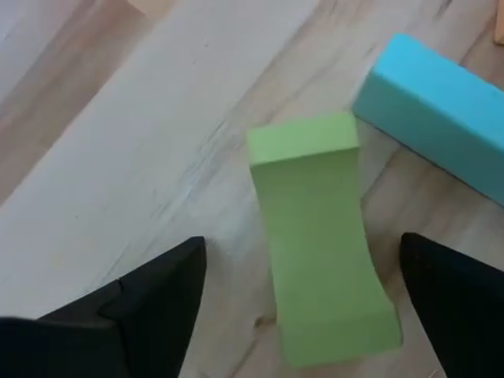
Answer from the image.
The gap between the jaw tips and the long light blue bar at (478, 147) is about 5.9 centimeters.
